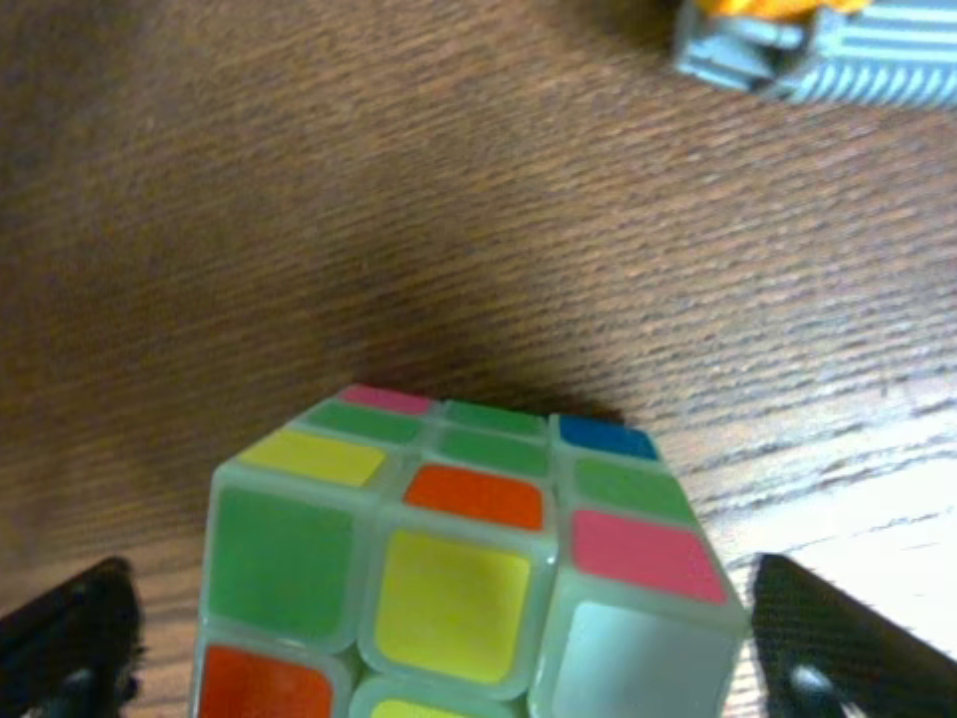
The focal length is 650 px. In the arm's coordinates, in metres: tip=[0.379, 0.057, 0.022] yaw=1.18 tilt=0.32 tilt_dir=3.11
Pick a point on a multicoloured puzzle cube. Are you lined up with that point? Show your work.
Multicoloured puzzle cube: at (461, 567)
Spot straight below the gripper: (425, 594)
Offset right in the picture ≈ 0.007 m
Offset up in the picture ≈ 0.017 m
Picture right, in the arm's axes = (cos(yaw), sin(yaw)) = (cos(1.18), sin(1.18)) = (0.381, 0.925)
Picture up, in the arm's axes = (-sin(yaw), cos(yaw)) = (-0.925, 0.381)
Move = offset right · picture right + offset up · picture up = 0.007 · (0.381, 0.925) + 0.017 · (-0.925, 0.381) = (-0.013, 0.013) m
Target = tip + move = (0.379, 0.057) + (-0.013, 0.013) = (0.366, 0.070) m
Length of the move = √((-0.013)² + 0.013²) = 0.018 m
Lined up (within 0.02 m)? 0.018 < 0.02, so yes
